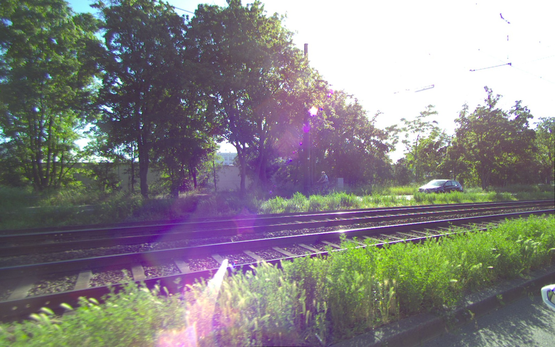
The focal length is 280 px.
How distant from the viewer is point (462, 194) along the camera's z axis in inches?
747

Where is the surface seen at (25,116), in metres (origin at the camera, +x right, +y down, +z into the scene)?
(-16.59, -3.69, 18.58)

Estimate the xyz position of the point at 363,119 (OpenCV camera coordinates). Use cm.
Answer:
(1082, -692, 3677)

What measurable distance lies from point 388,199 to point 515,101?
95.2ft

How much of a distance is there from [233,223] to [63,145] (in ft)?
60.4

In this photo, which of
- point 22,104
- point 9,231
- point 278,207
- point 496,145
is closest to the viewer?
point 9,231

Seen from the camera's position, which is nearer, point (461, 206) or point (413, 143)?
point (461, 206)

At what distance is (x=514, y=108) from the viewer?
3181 cm

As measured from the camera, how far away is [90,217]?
25.9ft

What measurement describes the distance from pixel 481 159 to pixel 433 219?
29.3 meters

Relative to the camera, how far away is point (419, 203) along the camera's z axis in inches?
594

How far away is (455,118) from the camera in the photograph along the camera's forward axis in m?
30.1

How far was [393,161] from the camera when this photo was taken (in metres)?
35.7

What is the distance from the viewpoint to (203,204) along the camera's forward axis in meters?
9.94

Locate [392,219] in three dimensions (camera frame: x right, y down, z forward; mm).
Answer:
(3668, 1354, 9244)

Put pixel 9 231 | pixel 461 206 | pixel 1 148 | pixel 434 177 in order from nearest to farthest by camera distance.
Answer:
pixel 9 231 → pixel 461 206 → pixel 1 148 → pixel 434 177

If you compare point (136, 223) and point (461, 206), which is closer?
point (136, 223)

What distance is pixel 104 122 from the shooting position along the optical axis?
1362 cm

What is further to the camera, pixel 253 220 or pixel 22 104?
pixel 22 104

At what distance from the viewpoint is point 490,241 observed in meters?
4.03

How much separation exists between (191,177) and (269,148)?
7.70 m

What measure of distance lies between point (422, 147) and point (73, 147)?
4670 centimetres

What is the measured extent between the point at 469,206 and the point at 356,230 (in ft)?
29.7
